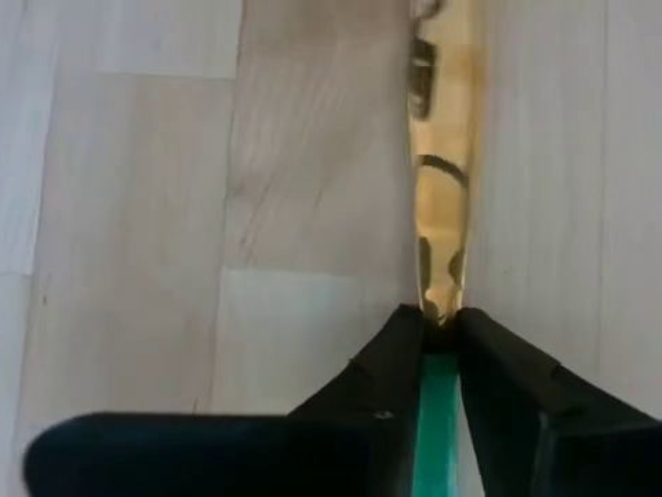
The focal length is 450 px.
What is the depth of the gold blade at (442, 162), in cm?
11.2
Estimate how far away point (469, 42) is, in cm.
10.5
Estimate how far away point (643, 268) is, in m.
0.11
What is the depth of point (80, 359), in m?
0.11
